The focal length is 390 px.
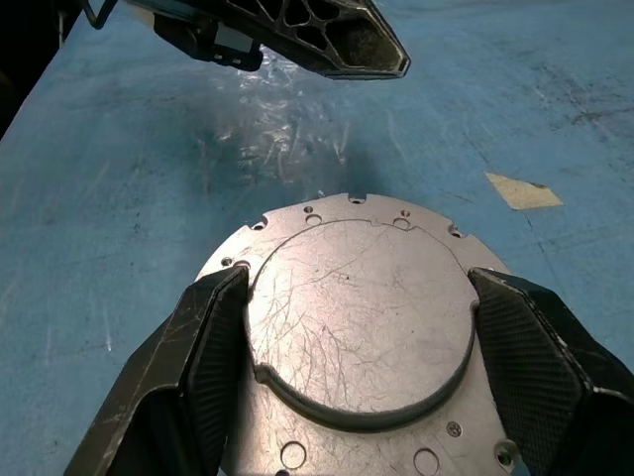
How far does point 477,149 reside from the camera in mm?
206

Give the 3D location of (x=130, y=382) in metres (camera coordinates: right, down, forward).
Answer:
(-0.029, 0.023, 0.062)

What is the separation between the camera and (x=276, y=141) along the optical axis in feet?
0.728

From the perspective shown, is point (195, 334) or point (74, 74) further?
point (74, 74)

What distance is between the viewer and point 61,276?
0.173 m

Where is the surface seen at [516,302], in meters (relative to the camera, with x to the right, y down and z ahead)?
(0.041, 0.013, 0.079)

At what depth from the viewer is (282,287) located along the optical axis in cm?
9.5

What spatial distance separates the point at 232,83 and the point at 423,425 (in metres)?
0.251

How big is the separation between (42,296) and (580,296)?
218 mm

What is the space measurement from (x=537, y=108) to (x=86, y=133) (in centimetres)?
27.8

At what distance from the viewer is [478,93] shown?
0.791 ft

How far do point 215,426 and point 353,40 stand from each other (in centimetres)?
10.8

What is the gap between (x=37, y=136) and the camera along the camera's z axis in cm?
25.1

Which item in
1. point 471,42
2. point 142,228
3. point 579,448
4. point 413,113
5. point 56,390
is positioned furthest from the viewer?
point 471,42

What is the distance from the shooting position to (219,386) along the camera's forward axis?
75 millimetres

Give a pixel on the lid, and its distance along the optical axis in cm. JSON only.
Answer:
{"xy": [357, 336], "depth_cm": 8.6}

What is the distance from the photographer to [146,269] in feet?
0.564

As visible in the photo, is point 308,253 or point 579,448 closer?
point 579,448
